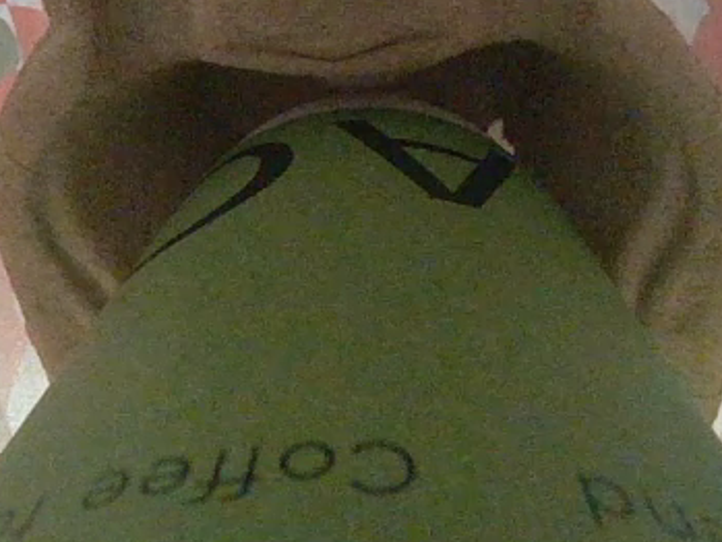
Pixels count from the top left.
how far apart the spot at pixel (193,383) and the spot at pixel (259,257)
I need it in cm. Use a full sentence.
Going straight from the spot at pixel (193,383) to the spot at pixel (259,257) covers 1.8 cm.
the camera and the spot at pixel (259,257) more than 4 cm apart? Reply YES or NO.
YES.
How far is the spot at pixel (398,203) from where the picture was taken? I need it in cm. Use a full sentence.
Looking through the camera, the spot at pixel (398,203) is about 8.6 cm away.
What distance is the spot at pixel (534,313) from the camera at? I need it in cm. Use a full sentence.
Looking through the camera, the spot at pixel (534,313) is about 7.4 cm away.
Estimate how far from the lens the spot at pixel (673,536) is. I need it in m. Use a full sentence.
Looking through the camera, the spot at pixel (673,536) is about 0.056 m away.
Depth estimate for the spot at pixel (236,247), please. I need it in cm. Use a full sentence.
The distance from the camera to the spot at pixel (236,247) is 8.2 cm.
